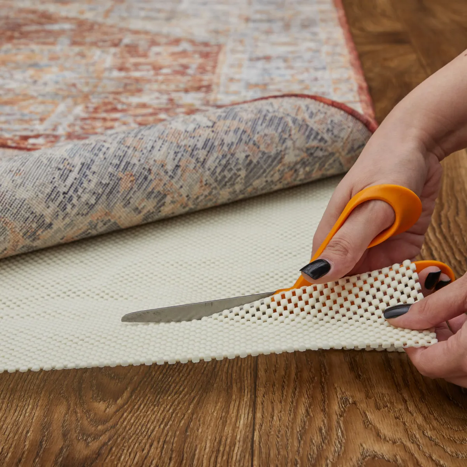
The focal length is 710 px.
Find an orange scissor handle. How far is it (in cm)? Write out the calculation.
Location: (401, 223)
Opposite edges: (276, 292), (420, 207)
Span in pixels = sqrt((420 - 276)^2 + (292 - 207)^2) = 167 px
Real span ≈ 10.2 cm
Distance = focal length * real span / span in pixels = 710 * 10.2 / 167 = 43.4 cm
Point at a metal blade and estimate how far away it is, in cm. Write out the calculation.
Location: (191, 310)
Opposite edges: (123, 321), (273, 294)
Span in pixels = sqrt((273 - 123)^2 + (321 - 294)^2) = 152 px
Real span ≈ 9.7 cm
Distance = focal length * real span / span in pixels = 710 * 9.7 / 152 = 45.3 cm
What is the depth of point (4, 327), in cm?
46.6
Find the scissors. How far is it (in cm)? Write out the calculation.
Location: (401, 224)
Opposite edges: (126, 322), (420, 208)
Span in pixels = sqrt((420 - 126)^2 + (322 - 208)^2) = 315 px
Real span ≈ 19.5 cm
Distance = focal length * real span / span in pixels = 710 * 19.5 / 315 = 44.0 cm
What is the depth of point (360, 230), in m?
0.42
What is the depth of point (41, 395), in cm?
42.7
